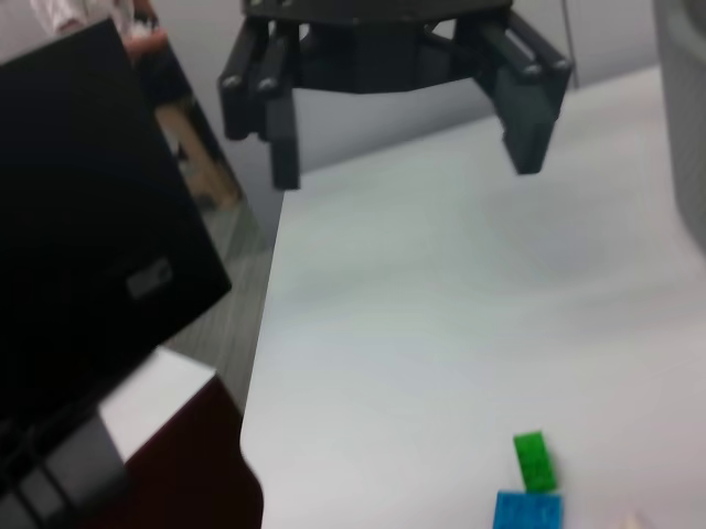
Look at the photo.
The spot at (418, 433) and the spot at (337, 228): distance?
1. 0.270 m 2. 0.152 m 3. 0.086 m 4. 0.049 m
1
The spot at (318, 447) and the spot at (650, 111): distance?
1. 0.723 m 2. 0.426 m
2
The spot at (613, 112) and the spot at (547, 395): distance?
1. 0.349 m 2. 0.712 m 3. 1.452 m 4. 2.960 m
1
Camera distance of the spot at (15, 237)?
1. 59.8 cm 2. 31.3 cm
1
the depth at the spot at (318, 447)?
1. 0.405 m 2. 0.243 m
1
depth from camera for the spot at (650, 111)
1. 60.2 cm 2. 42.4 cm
1
